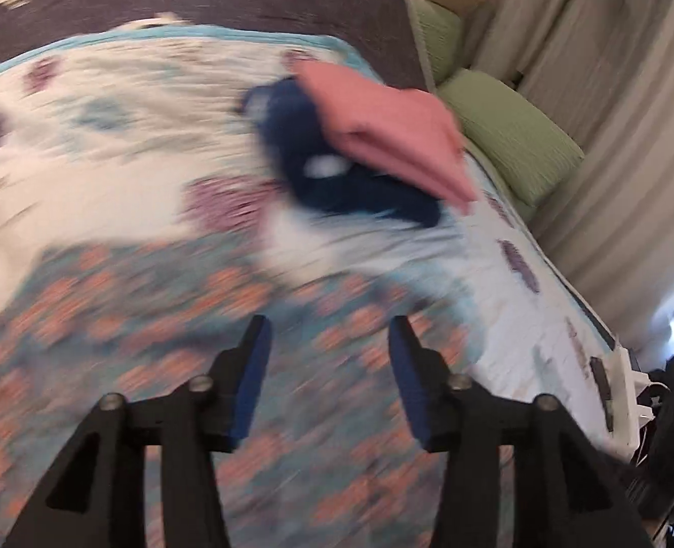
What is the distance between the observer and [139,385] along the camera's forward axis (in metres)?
0.16

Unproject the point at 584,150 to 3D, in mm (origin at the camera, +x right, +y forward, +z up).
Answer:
(878, 763, 405)

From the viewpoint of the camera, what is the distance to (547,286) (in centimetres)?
49.4

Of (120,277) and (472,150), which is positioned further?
(472,150)

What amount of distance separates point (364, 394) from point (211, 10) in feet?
2.62

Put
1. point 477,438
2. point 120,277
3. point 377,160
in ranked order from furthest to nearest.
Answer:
point 377,160 > point 120,277 > point 477,438

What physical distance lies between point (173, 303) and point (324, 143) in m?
0.18

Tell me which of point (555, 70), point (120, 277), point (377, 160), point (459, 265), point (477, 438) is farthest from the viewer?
point (555, 70)

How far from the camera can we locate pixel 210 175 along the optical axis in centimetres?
29.3

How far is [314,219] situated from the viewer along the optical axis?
0.30 meters

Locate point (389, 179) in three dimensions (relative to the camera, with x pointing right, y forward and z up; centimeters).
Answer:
(5.4, 30.4, 9.7)

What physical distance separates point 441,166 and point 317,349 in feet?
0.72

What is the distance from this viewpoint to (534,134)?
2.451ft

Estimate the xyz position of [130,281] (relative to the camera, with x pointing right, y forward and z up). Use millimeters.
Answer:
(-152, 192, -9)

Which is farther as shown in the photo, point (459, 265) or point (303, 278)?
point (459, 265)

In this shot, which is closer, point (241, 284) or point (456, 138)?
point (241, 284)

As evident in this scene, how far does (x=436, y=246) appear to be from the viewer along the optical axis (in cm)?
35.7

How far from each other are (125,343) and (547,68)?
4.423 feet

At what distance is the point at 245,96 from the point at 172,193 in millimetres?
319

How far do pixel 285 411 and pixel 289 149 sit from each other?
0.22m

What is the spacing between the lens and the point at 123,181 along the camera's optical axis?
0.856 ft

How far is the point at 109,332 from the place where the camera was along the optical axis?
16.7 cm

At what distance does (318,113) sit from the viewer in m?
0.24
